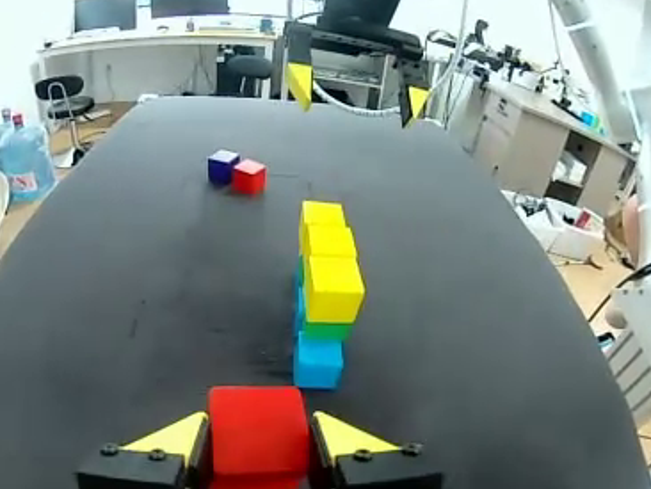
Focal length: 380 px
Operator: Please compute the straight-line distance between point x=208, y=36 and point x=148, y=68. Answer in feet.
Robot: 3.8 ft
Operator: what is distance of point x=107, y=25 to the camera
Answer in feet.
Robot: 7.9 ft
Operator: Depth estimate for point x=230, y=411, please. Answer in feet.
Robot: 0.3 ft
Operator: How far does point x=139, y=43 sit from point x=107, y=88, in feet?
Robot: 3.9 ft
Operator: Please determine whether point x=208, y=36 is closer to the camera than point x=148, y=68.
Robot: Yes
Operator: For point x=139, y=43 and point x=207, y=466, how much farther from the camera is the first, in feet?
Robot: 6.4 ft
